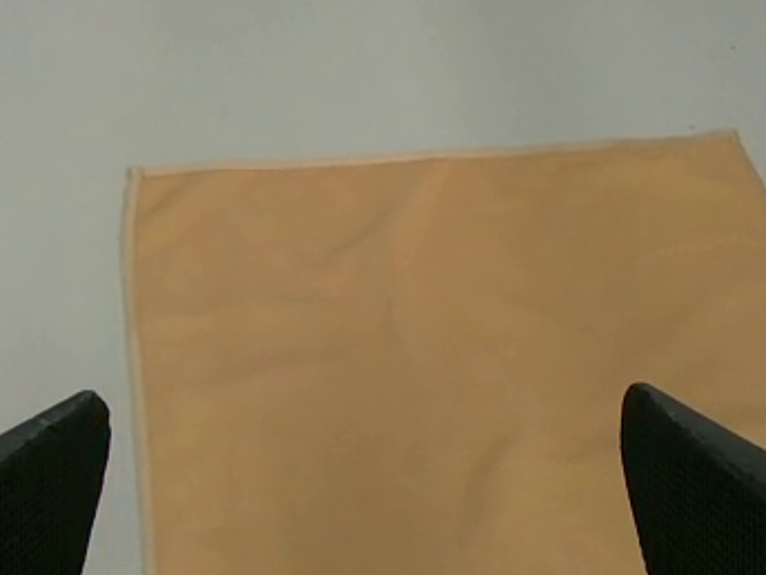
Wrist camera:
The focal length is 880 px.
How far does the arm still need to advance before the fingertips are even with the beige cloth seen at (390, 353)? Roughly is fine.
Answer:
24 centimeters.
Should you shift left or right to be lined up with the beige cloth seen at (390, 353)?
Answer:
Right.
